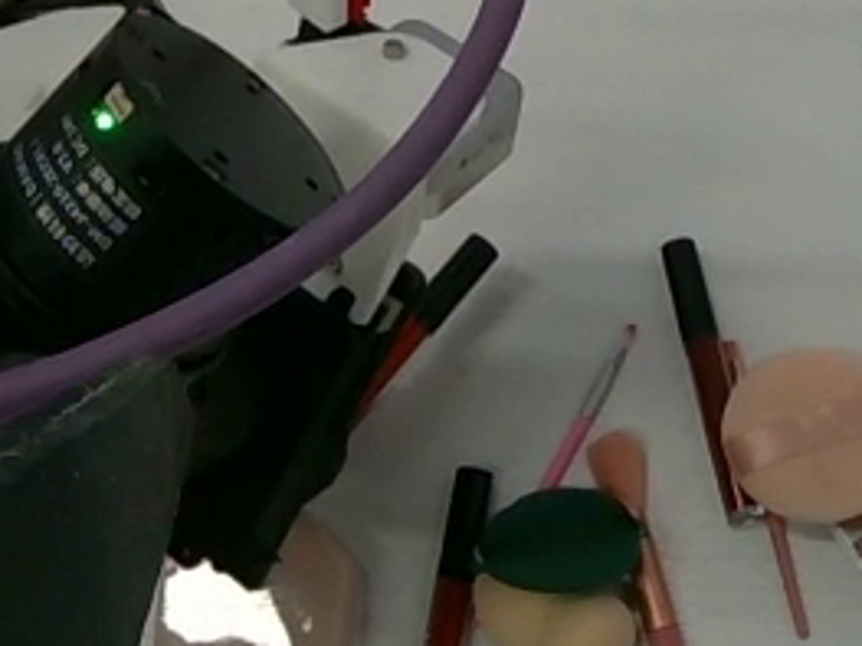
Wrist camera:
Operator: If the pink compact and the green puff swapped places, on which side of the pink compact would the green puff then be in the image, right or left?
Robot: right
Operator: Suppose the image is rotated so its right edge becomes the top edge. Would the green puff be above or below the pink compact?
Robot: below
